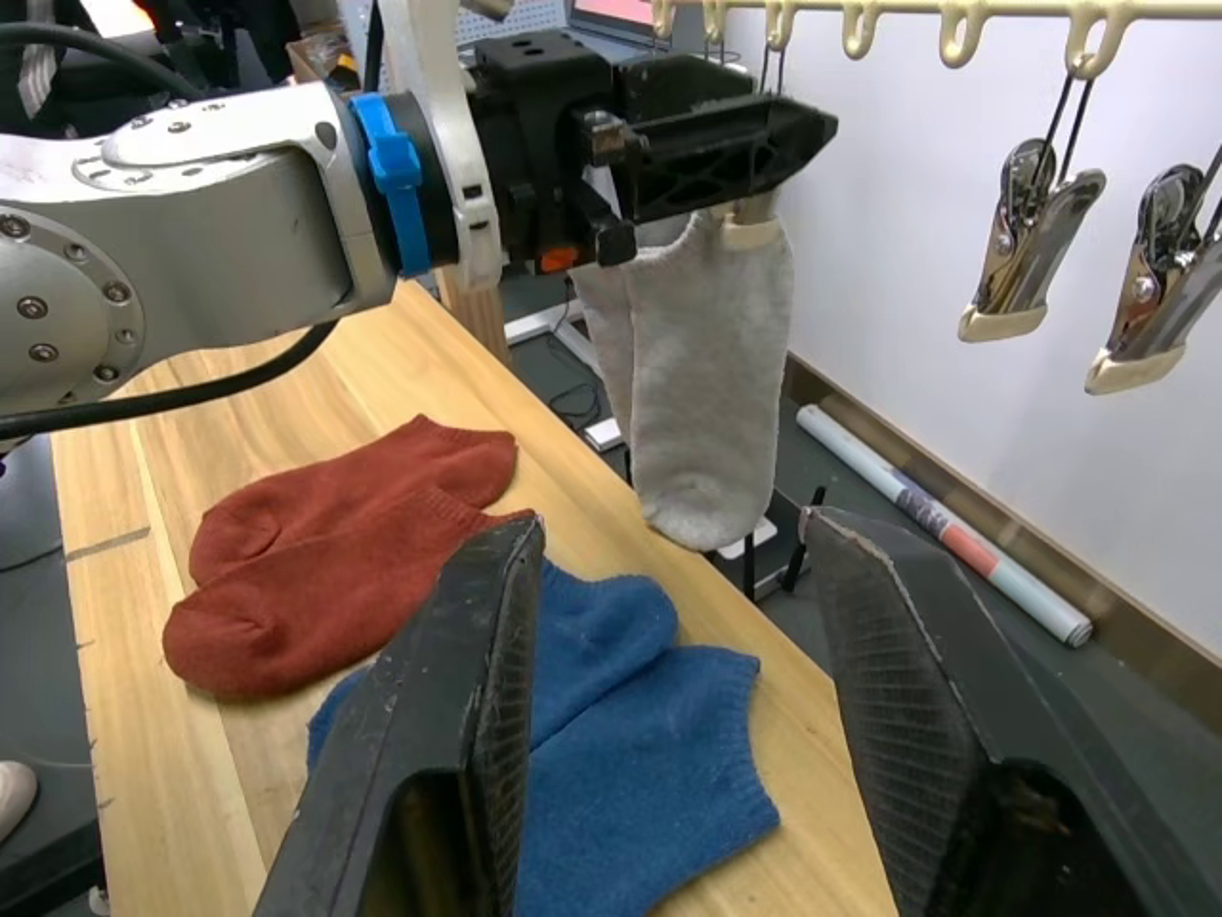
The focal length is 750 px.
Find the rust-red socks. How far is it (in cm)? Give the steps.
Position in the image: (327, 554)
Endpoints: (163, 638), (512, 475)
Size in the image = √((512 - 163)² + (638 - 475)²) = 385 px
Physical size ≈ 19.3 cm
Depth = focal length · physical size / size in the image = 750 · 19.3 / 385 = 37.6 cm
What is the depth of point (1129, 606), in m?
1.050
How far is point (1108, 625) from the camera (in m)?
1.086
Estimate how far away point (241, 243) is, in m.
0.178
